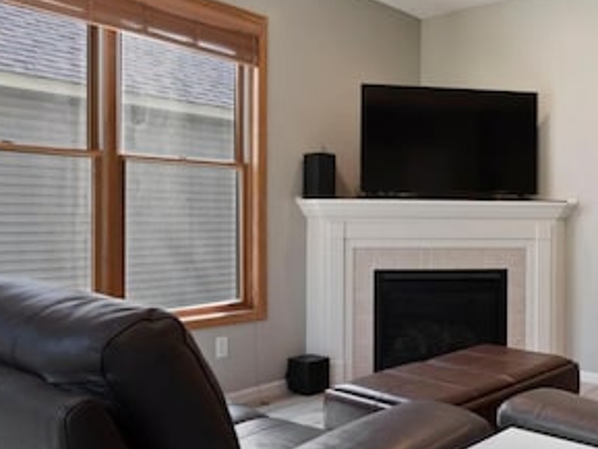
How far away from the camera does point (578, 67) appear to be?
3946 mm

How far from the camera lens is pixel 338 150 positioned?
4.31 meters

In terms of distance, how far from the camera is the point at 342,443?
1.32 m

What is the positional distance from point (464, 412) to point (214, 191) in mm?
2604

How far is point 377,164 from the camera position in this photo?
4.08 metres

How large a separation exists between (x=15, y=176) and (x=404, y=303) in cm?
228

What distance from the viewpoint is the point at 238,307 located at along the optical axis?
3.87m

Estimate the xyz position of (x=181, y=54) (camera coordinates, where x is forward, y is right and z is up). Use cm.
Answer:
(367, -64, 96)

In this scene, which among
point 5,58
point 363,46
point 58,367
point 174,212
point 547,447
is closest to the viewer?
point 58,367

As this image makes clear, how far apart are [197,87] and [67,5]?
0.82 metres

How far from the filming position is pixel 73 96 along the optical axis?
131 inches

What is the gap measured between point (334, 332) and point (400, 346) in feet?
1.51

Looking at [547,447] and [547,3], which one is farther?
[547,3]

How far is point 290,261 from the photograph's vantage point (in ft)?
13.3

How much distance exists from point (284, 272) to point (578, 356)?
2032 mm

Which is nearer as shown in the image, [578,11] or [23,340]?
[23,340]

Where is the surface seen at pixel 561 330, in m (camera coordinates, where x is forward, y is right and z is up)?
(3.92, 1.74, -0.70)

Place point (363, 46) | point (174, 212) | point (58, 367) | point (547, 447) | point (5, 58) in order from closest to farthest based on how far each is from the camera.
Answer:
point (58, 367) → point (547, 447) → point (5, 58) → point (174, 212) → point (363, 46)

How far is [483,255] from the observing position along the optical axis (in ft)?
12.8

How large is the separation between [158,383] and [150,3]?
2827mm

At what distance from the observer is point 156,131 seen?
3.61 m

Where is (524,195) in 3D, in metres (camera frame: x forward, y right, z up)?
(4.10, 1.56, 0.20)
